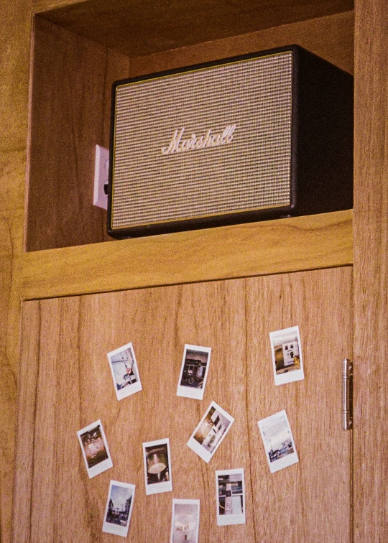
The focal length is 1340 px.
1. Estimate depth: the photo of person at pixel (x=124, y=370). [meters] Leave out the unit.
2.23
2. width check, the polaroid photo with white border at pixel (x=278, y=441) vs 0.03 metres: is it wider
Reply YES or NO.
YES
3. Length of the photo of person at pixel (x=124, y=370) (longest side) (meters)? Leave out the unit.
0.08
